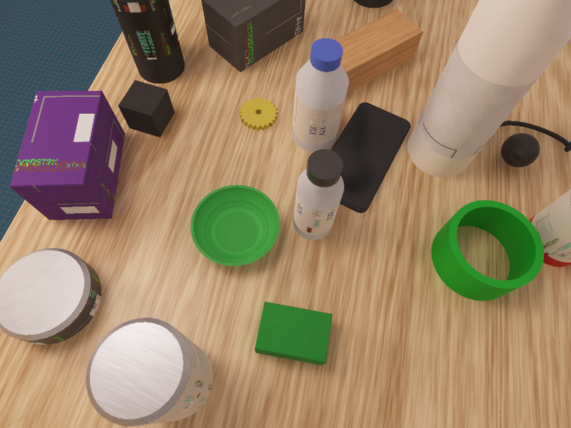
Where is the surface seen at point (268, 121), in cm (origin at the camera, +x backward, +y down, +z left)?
(-49.1, -11.3, 2.1)

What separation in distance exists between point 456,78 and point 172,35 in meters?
0.320

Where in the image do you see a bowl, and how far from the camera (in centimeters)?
(234, 225), 43.4 centimeters

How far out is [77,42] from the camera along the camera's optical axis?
6.020ft

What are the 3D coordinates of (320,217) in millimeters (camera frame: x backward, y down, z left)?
(-382, 4, -33)

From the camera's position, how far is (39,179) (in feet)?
1.223

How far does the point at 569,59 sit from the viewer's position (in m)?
0.562

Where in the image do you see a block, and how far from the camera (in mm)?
[378,47], 497 mm

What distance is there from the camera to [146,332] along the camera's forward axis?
0.271m

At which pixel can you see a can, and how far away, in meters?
(46, 296), 0.366 meters

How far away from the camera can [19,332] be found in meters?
0.352

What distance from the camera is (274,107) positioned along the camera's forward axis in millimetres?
500

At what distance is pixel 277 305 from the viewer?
373 millimetres

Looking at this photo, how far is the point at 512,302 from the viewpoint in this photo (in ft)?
1.346

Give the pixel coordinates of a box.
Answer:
(294, 333)

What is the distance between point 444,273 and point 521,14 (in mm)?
235

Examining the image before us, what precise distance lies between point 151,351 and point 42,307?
0.159 metres

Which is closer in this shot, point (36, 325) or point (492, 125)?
point (36, 325)

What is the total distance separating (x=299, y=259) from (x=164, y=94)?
241 mm

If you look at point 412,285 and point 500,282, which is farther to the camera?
point 412,285
